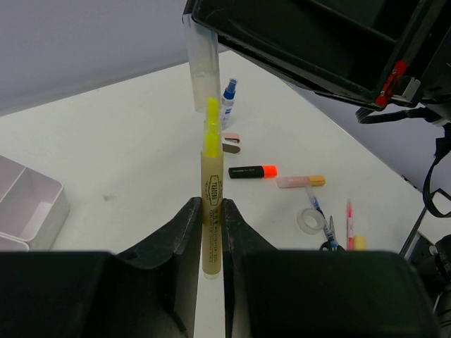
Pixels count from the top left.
Q: From the camera, how far is the white tray at [33, 201]?
[1] 4.2 inches
[2] 8.3 inches
[3] 16.5 inches
[4] 2.1 inches
A: [3] 16.5 inches
Q: How much jaw opening does the tape roll at [309, 215] require?
[1] 3.1 inches
[2] 1.1 inches
[3] 2.2 inches
[4] 1.5 inches
A: [3] 2.2 inches
Q: checking depth order, the yellow highlighter at [212, 156] or the tape roll at [309, 215] nearer the camera?
[1] the tape roll
[2] the yellow highlighter
A: [2] the yellow highlighter
Q: how far between the tape roll at [309, 215] and the scissors at [329, 227]
[1] 3.2 inches
[2] 2.0 inches
A: [2] 2.0 inches
